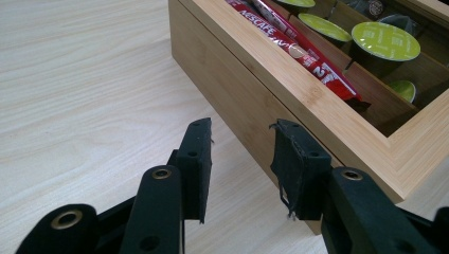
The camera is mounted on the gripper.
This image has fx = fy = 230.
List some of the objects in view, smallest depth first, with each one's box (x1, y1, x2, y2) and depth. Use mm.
1. red coffee stick packet: [226, 0, 370, 111], 153 mm
2. wooden box: [169, 0, 449, 202], 158 mm

